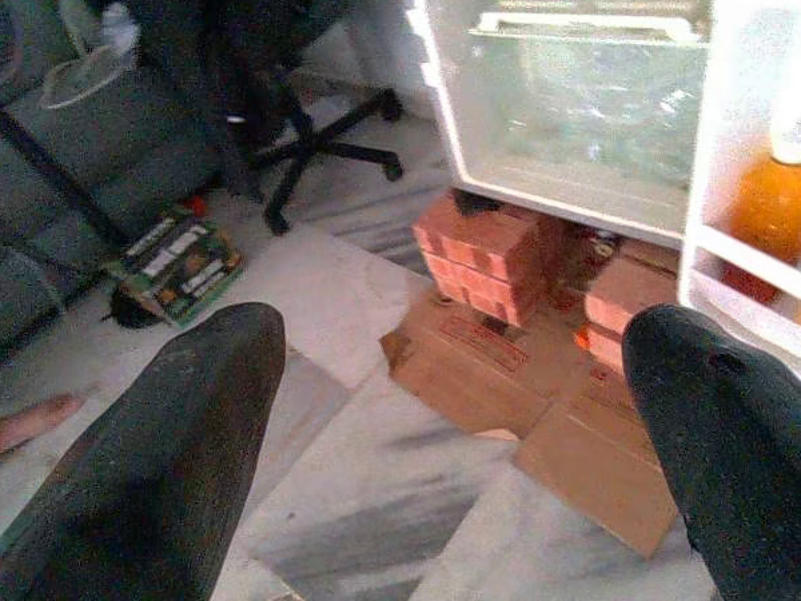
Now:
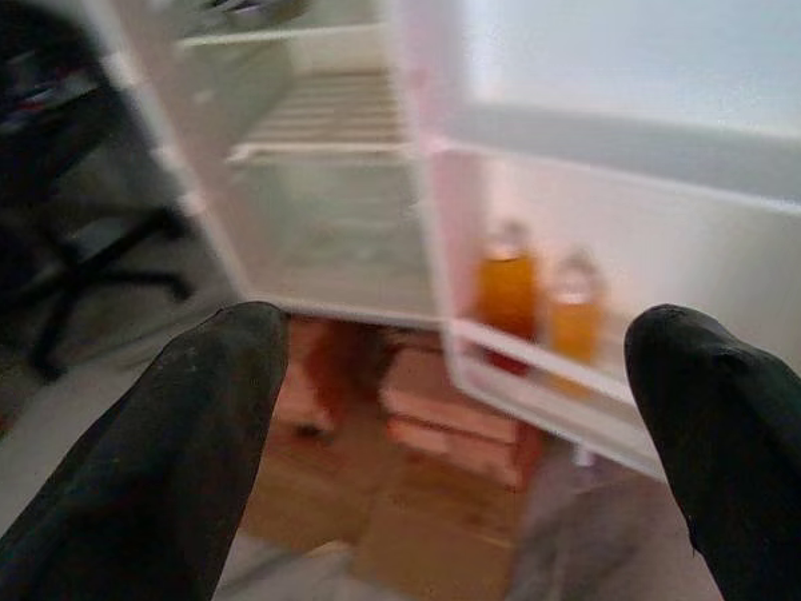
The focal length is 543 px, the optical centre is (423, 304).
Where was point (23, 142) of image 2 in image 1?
[286, 6]
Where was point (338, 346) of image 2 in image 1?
[543, 245]
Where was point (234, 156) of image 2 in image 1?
[477, 27]
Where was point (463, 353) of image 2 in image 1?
[700, 267]
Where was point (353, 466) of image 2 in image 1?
[534, 366]
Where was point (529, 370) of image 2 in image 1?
[780, 298]
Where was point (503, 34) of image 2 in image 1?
out of view
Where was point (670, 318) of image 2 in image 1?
on the gripper
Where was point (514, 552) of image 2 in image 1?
hidden
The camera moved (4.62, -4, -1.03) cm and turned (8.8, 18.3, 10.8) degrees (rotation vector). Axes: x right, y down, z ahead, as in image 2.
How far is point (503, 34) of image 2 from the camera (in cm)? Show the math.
In image 1: out of view, so can't triangulate
Depth by eye ~ 42.5 cm
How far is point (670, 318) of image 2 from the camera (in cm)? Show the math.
In image 1: it moves with the camera, so can't triangulate
Depth by eye ~ 9.3 cm
